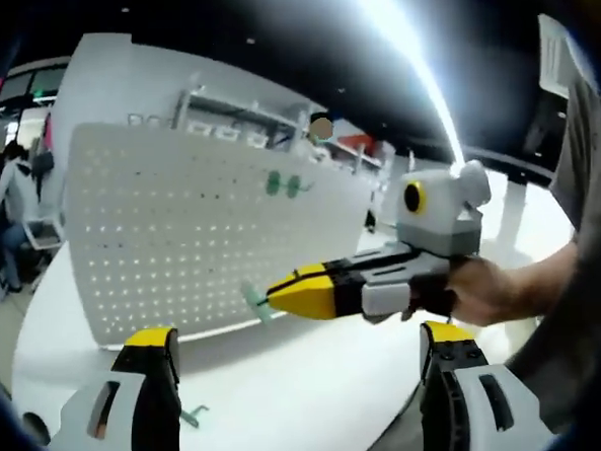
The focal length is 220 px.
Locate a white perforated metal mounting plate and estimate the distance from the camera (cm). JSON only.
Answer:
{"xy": [199, 238], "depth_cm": 31.5}

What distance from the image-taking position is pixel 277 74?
8.446 ft

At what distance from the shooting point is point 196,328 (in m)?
0.349

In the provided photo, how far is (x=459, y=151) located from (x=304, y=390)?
5.107m

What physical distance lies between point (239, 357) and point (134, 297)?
0.720ft

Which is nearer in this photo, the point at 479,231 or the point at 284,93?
the point at 479,231

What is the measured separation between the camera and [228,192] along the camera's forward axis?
32.9 centimetres

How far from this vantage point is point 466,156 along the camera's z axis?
143.10 inches

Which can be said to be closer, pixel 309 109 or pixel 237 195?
pixel 237 195

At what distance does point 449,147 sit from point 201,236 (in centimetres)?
520.9

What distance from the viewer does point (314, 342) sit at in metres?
0.430

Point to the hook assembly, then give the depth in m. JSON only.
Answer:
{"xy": [253, 301], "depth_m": 0.152}

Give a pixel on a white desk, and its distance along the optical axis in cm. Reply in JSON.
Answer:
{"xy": [294, 396], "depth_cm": 27.4}

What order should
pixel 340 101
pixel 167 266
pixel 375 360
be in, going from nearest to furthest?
pixel 167 266 → pixel 375 360 → pixel 340 101

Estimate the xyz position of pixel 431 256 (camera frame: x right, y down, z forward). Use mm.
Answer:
(97, 23, 138)

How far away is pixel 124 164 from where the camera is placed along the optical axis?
20.4cm

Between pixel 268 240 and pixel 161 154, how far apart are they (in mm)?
251

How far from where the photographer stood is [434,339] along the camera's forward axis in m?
0.079

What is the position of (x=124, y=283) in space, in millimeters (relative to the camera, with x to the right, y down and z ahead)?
(-269, 88, 238)

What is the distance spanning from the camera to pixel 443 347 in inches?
2.75
